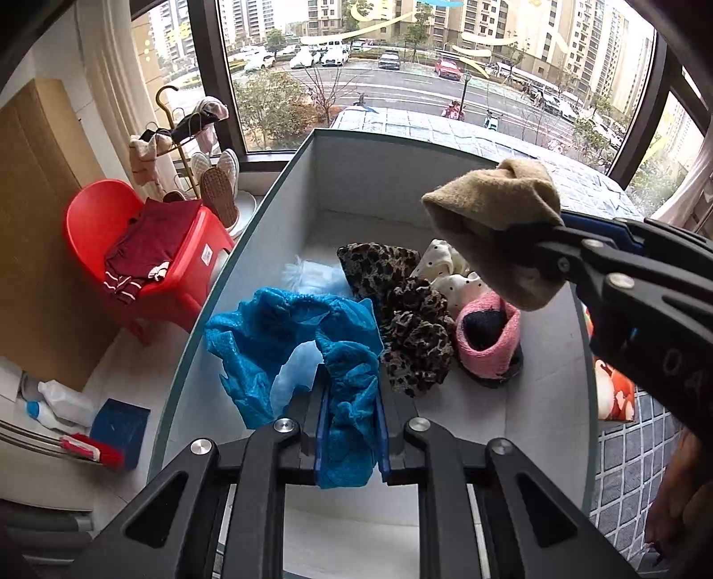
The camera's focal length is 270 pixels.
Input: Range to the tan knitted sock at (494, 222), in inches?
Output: roughly 3.5 in
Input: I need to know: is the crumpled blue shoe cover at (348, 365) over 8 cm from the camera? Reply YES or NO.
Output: YES
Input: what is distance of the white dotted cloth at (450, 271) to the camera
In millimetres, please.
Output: roughly 210 mm
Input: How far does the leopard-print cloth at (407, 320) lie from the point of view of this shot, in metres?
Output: roughly 0.169 m
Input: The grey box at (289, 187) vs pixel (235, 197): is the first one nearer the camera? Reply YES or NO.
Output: YES
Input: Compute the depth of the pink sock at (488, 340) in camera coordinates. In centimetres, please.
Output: roughly 16.1 cm
